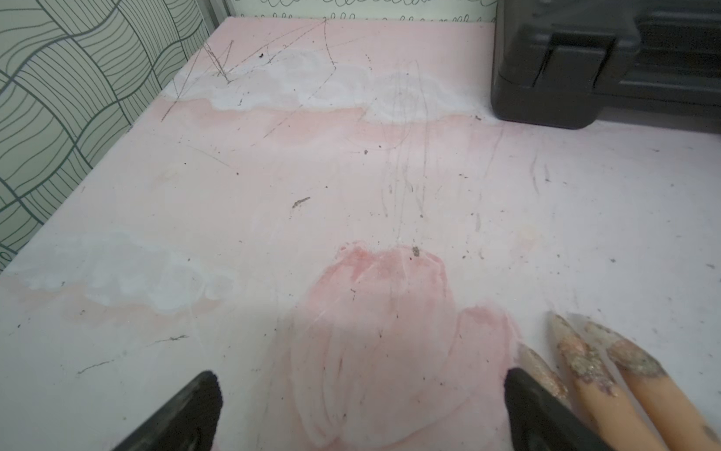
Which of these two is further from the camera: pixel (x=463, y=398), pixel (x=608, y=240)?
pixel (x=608, y=240)
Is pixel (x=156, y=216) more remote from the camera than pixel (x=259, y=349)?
Yes.
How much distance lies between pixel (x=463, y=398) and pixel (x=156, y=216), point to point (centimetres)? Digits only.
21.7
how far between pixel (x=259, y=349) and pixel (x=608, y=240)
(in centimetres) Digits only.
20.4
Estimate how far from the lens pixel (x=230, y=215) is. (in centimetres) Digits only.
20.1
